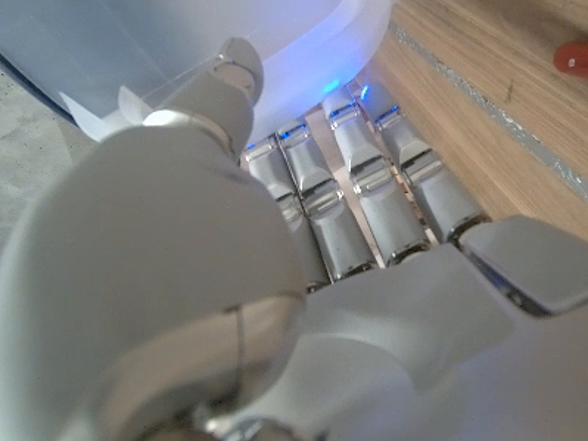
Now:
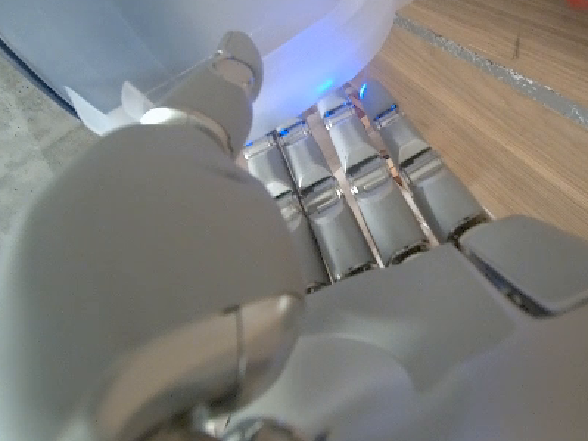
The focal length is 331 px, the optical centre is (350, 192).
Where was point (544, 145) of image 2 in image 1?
[528, 189]
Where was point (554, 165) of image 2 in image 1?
[536, 211]
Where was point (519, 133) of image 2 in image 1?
[507, 172]
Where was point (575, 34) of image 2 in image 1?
[562, 94]
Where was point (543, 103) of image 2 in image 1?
[529, 151]
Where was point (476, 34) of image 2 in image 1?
[474, 70]
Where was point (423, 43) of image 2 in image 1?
[427, 65]
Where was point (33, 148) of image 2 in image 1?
[44, 106]
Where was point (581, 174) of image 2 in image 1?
[559, 226]
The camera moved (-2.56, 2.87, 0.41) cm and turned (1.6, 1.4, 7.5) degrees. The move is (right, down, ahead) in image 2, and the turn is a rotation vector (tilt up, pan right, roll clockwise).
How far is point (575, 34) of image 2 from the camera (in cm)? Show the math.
Same point in image 1: (562, 94)
Lens distortion: small, but non-square pixels can throw off triangulation
Depth ≈ 24.4 cm
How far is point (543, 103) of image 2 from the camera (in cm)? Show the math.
Same point in image 1: (529, 151)
Lens distortion: small, but non-square pixels can throw off triangulation
Depth ≈ 31.0 cm
